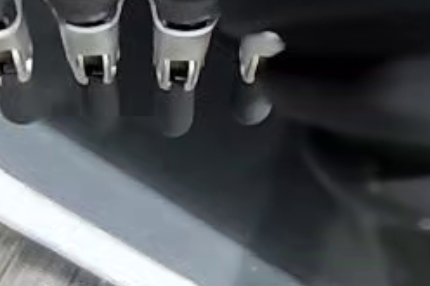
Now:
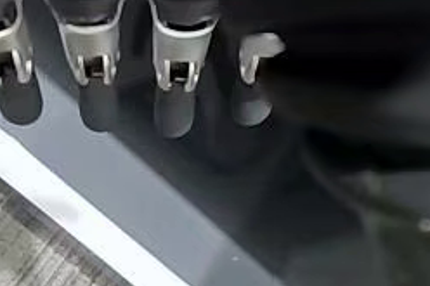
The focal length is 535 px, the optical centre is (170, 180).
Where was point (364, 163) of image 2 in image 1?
on the gripper
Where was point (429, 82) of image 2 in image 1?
on the gripper
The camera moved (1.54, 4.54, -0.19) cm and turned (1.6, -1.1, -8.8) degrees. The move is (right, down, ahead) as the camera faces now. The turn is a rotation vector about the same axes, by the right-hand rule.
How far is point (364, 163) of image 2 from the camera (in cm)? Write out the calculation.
In image 1: it moves with the camera, so can't triangulate
Depth: about 6.1 cm
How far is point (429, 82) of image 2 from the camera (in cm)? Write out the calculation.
In image 1: it moves with the camera, so can't triangulate
Depth: about 5.1 cm
